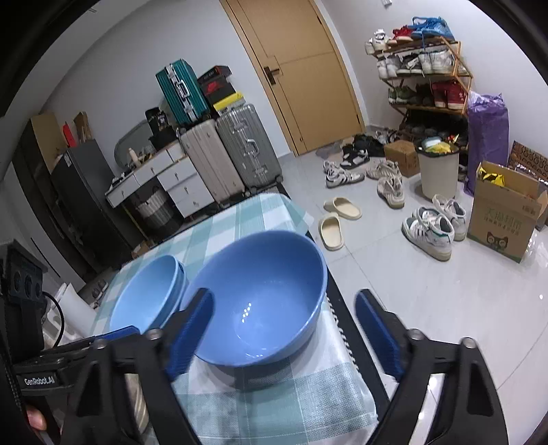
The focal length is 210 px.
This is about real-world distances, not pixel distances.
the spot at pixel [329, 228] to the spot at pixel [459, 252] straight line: 0.720 m
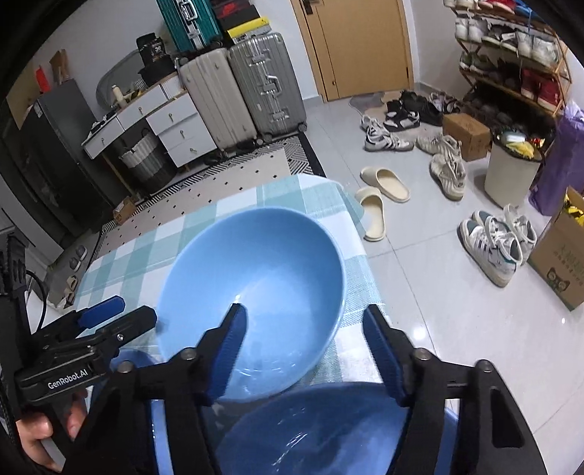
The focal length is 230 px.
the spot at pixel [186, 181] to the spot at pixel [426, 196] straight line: 1.704 m
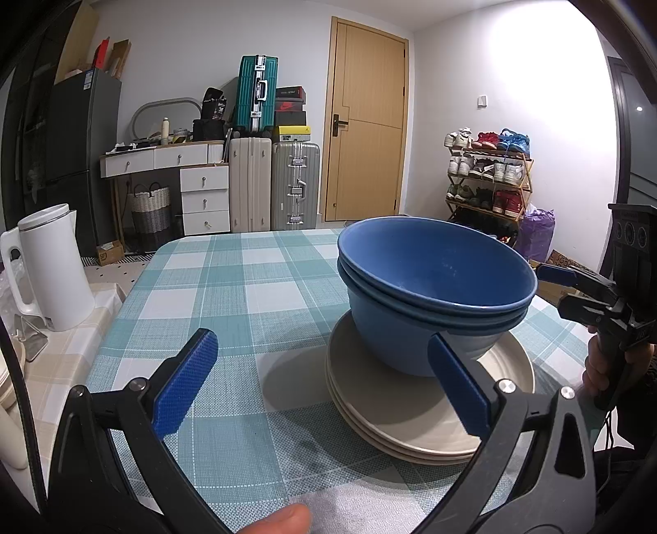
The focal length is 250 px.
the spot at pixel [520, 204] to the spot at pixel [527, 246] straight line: 0.398 m
